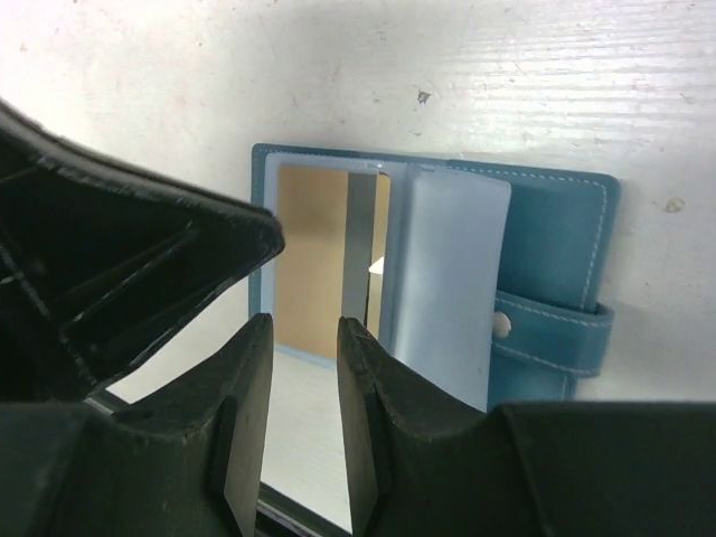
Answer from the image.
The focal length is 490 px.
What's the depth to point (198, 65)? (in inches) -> 9.7 inches.
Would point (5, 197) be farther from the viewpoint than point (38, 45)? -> No.
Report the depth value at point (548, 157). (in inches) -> 7.0 inches.
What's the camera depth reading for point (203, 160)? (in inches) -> 10.2 inches.
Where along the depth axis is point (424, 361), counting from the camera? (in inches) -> 8.1 inches.
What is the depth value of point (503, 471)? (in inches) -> 1.4 inches.
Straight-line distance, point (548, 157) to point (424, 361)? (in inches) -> 3.6 inches.
